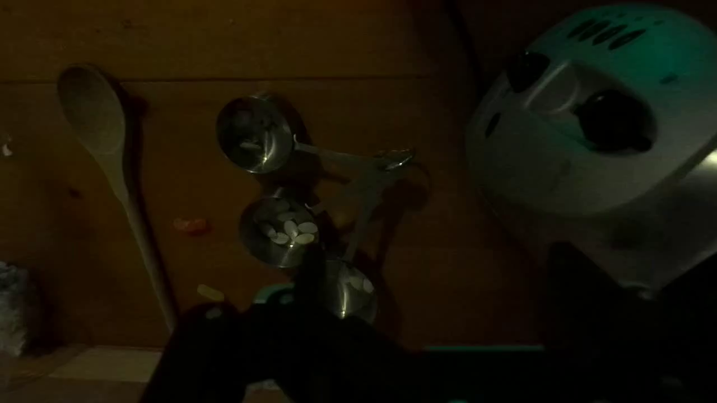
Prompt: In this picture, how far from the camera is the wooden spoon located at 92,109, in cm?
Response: 34.3 cm

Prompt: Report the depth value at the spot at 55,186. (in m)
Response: 0.390 m

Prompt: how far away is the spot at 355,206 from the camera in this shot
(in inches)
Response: 14.5 in

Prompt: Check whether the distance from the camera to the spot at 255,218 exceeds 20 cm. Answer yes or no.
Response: yes

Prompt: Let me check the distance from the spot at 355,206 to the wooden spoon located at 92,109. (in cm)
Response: 23.5 cm

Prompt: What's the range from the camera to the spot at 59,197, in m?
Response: 0.396 m

